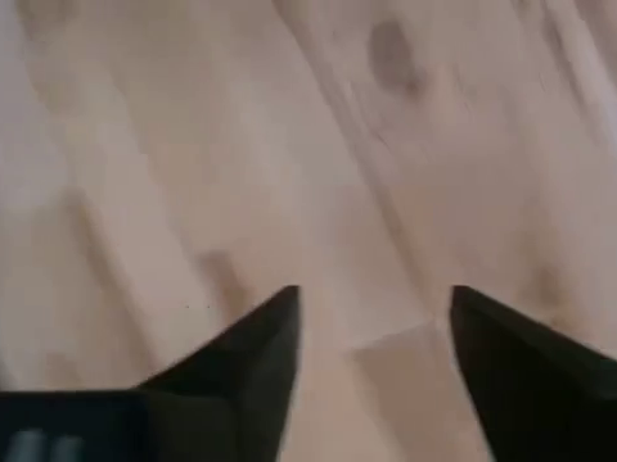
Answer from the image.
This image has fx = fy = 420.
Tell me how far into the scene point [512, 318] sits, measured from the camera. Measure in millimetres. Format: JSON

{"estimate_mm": 80}

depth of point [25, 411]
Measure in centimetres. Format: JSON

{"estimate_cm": 3.7}

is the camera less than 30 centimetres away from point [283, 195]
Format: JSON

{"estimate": true}

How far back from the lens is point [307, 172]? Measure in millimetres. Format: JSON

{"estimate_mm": 171}

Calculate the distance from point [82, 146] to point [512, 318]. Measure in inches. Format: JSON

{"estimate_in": 7.7}

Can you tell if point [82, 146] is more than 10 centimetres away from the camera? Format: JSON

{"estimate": true}

